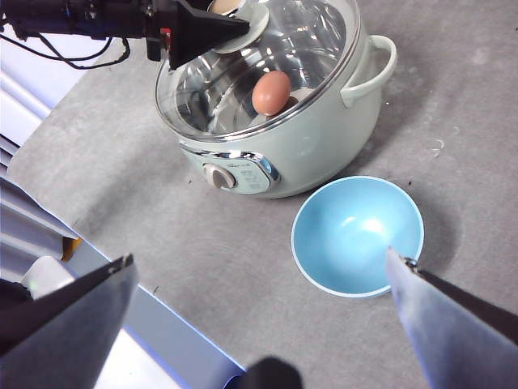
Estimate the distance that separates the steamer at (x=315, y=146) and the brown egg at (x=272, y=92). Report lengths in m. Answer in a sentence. The Euclidean distance from the steamer to the brown egg measures 0.109 metres.
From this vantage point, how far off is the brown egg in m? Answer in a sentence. The brown egg is at a depth of 0.429 metres.
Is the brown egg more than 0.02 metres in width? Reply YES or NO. YES
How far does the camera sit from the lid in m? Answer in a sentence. The distance between the camera and the lid comes out to 0.442 metres.
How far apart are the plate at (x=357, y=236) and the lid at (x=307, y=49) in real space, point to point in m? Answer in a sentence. The actual distance between the plate and the lid is close to 0.232 metres.
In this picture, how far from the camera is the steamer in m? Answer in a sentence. The scene depth at the steamer is 0.358 metres.
